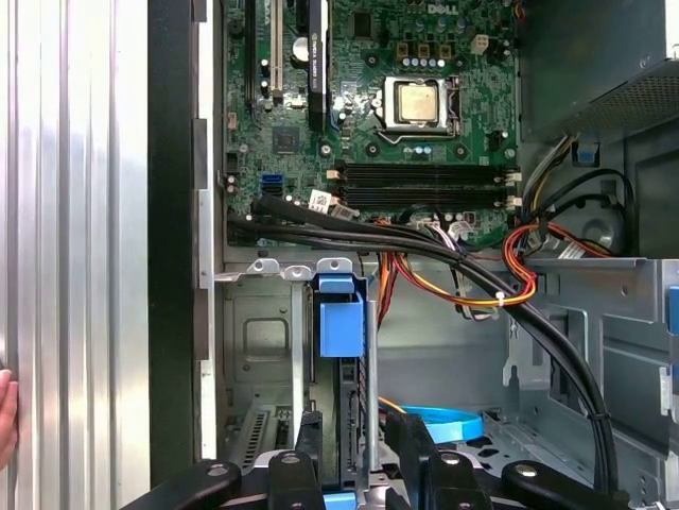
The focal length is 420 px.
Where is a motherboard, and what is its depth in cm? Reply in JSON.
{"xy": [371, 108], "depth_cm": 34.5}
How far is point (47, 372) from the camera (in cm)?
33.7
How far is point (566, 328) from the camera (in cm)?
29.2
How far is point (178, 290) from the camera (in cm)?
17.9
